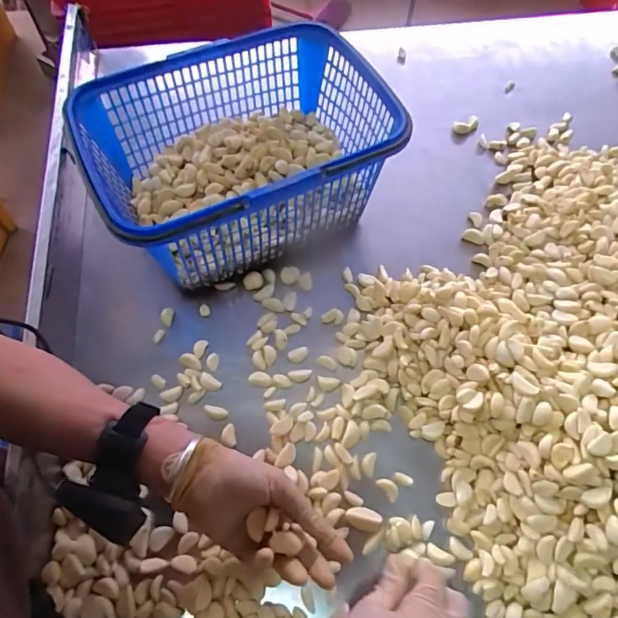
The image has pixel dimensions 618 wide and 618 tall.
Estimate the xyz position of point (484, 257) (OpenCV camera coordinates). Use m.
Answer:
(0.227, -0.067, 0.609)

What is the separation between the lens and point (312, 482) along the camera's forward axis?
47.8cm

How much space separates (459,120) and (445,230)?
0.723ft

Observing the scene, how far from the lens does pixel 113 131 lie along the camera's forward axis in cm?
56.5

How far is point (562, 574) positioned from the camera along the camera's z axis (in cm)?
41.6

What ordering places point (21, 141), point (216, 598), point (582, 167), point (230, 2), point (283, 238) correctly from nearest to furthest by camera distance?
point (216, 598) → point (283, 238) → point (582, 167) → point (230, 2) → point (21, 141)

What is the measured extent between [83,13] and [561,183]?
0.769 m

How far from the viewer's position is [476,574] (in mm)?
446

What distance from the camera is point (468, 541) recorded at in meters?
0.465

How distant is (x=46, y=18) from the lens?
1.906m

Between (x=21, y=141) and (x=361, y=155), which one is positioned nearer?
(x=361, y=155)

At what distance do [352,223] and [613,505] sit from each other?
41.8cm

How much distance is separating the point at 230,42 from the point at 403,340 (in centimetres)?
40.6

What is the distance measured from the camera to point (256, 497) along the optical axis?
0.395 m

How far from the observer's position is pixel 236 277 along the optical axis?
0.586m

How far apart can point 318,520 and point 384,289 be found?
0.276 m

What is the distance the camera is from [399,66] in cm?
82.5

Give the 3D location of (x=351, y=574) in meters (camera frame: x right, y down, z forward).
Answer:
(0.041, 0.258, 0.458)

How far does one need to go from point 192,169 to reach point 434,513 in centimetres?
48.4

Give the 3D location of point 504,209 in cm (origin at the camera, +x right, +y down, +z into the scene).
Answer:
(27.0, -13.8, 65.1)

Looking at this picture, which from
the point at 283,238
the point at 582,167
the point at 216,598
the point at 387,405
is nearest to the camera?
the point at 216,598

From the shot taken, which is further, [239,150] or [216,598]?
[239,150]

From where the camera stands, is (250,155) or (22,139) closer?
(250,155)
